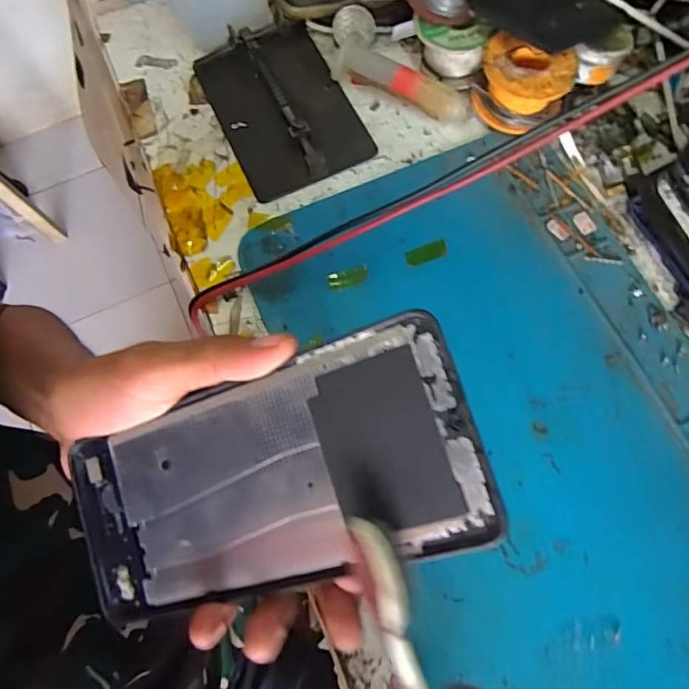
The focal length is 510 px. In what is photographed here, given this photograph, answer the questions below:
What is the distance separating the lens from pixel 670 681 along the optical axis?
8.62 inches

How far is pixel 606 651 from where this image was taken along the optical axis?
0.223 m

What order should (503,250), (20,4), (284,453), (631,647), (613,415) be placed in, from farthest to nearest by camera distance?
(20,4), (503,250), (613,415), (631,647), (284,453)

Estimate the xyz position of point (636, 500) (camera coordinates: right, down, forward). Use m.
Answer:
(0.139, 0.074, 0.242)

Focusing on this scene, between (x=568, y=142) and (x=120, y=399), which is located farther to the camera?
(x=568, y=142)

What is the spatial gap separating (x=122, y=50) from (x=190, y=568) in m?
0.334

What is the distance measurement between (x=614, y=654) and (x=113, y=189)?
5.089 ft

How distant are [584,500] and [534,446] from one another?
3.3cm

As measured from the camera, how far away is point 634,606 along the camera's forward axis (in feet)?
0.750

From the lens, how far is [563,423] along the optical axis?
0.254 meters

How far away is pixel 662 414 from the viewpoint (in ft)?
0.834

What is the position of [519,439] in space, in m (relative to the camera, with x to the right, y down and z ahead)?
(0.087, 0.047, 0.253)

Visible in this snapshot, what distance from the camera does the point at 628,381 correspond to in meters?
0.260

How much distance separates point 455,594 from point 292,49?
0.337 meters

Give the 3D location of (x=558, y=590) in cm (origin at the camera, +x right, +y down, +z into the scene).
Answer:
(9.8, 11.2, 23.2)

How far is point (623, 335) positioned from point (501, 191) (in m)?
0.106

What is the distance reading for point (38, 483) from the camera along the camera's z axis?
1.067 feet

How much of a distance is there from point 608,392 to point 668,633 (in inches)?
4.28

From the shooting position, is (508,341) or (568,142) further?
(568,142)

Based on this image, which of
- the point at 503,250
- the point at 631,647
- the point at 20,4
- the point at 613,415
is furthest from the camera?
the point at 20,4

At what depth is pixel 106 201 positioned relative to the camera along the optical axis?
1.450m

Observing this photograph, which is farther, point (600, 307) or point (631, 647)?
point (600, 307)

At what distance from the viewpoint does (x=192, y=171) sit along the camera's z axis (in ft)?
1.020
